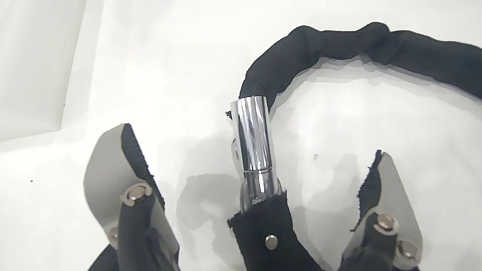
The estimated width of the smooth chrome cylinder seen at <250, 113> is 1.8 cm.
The z-distance from the camera to the smooth chrome cylinder seen at <250, 113> is 11.4 cm.
The maximum extent of the smooth chrome cylinder seen at <250, 113> is roughly 4.9 cm.
